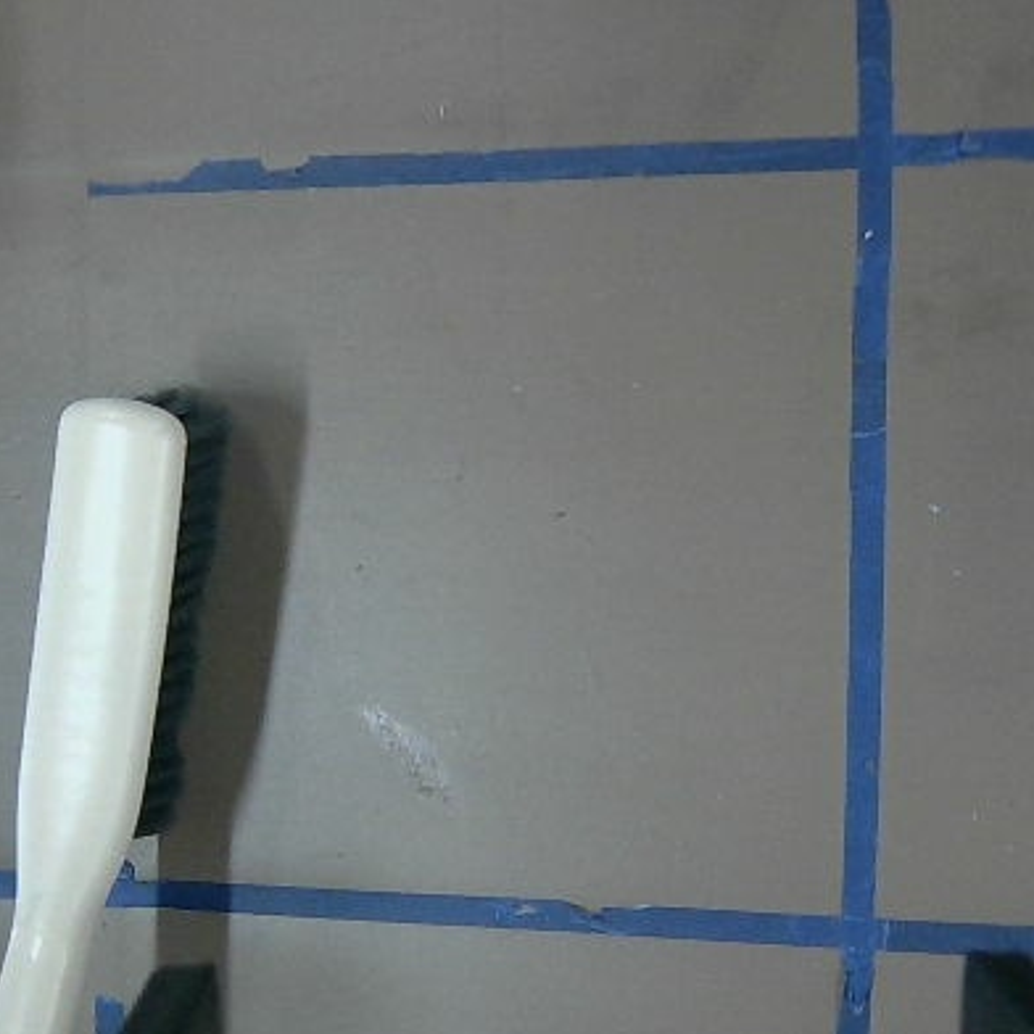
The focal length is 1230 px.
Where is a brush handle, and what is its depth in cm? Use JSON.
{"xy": [106, 573], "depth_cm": 34.5}
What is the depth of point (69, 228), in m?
0.398
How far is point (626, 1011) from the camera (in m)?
0.385
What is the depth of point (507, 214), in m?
0.380
